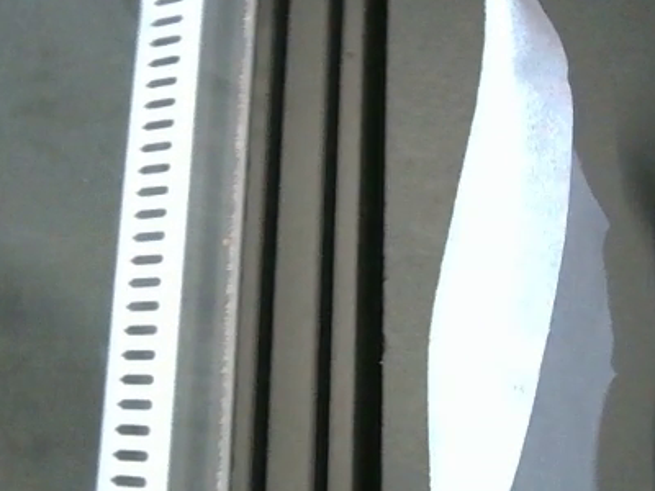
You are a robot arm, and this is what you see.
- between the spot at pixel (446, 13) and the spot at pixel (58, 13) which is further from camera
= spot at pixel (58, 13)
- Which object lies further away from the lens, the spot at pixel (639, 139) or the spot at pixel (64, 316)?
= spot at pixel (64, 316)
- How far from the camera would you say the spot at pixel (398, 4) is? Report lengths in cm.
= 30.7
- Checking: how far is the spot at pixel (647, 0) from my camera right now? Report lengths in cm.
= 25.4
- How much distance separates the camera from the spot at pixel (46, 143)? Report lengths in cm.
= 39.1
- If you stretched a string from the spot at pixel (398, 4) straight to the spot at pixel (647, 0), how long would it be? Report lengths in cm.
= 10.6
